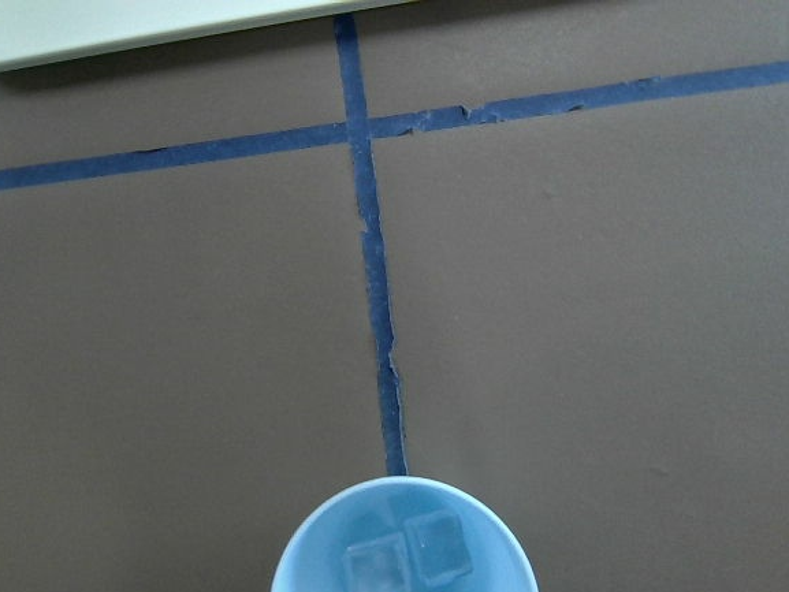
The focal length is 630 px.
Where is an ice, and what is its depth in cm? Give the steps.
Position in the image: (440, 557)
Edges: (429, 514), (448, 582)
Span in the image = √((448 - 429)² + (582 - 514)²) = 71 px
True span ≈ 2.7 cm
Depth = focal length × true span / span in the image = 630 × 2.7 / 71 = 24.0 cm
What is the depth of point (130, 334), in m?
0.281
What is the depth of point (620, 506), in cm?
26.0
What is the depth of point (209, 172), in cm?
28.8
